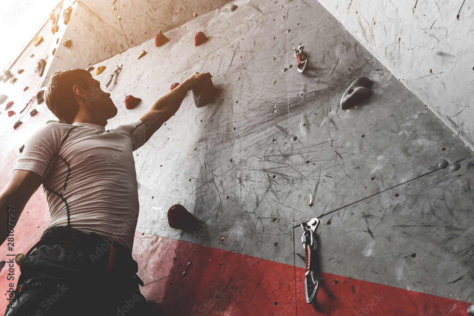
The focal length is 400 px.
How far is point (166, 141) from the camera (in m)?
2.161
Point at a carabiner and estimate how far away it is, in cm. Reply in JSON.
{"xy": [310, 286], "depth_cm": 125.6}
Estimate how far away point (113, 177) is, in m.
1.484
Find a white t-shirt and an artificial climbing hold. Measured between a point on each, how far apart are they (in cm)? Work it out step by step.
White t-shirt: at (88, 176), depth ≈ 143.8 cm
Artificial climbing hold: at (356, 93), depth ≈ 151.3 cm
Difference in the image plane ≈ 104.1 cm
Depth difference = 151.3 - 143.8 = 7.5 cm
Distance = √(difference in the image plane² + depth difference²) = √(104.1² + 7.5²) = 104.4 cm
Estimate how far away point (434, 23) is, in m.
1.238
